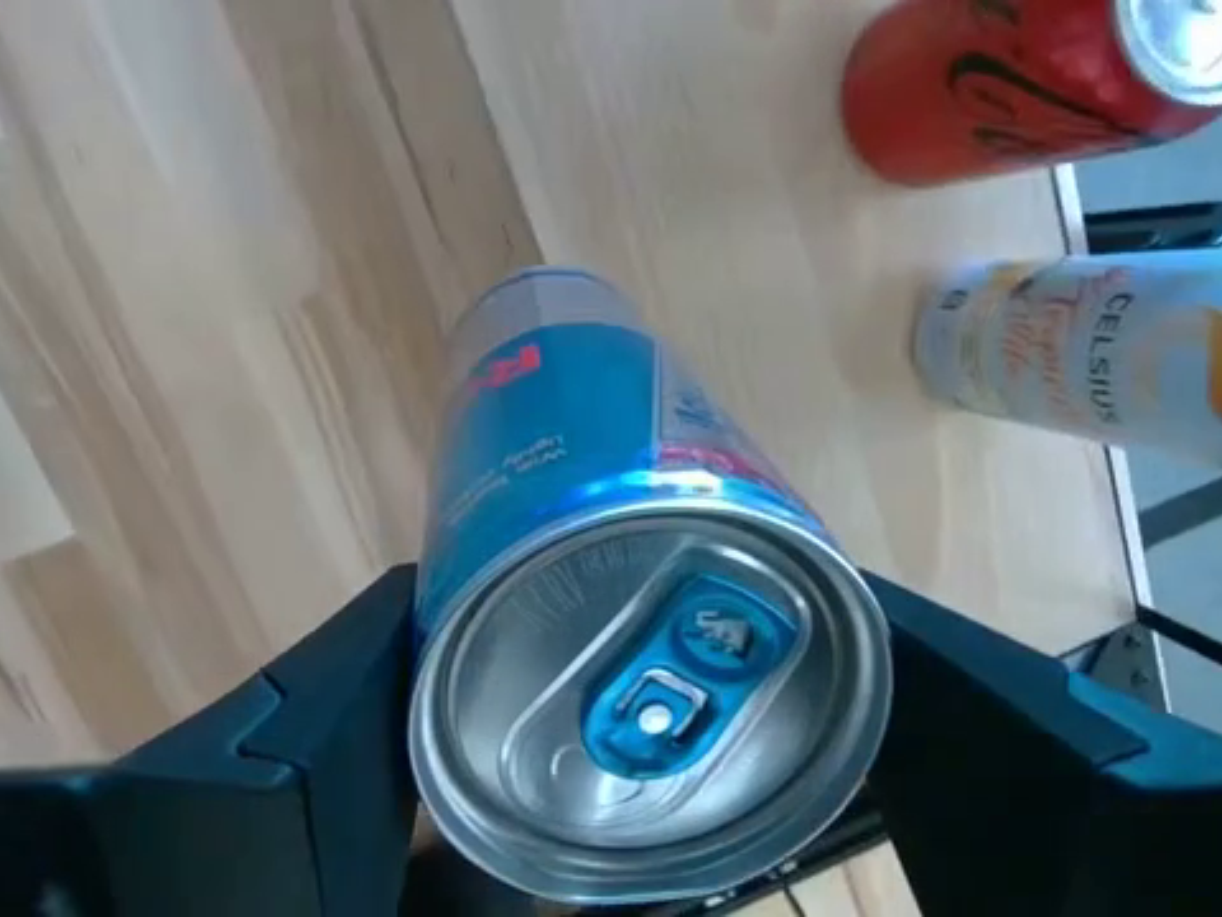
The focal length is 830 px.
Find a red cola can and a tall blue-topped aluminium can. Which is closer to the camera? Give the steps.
Red cola can: at (994, 85), depth ~ 22.1 cm
Tall blue-topped aluminium can: at (647, 722), depth ~ 8.2 cm
Compare the depths: 8.2 < 22.1
Answer: tall blue-topped aluminium can
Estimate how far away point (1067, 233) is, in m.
0.329
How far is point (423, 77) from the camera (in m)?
0.318
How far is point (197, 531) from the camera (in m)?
0.337
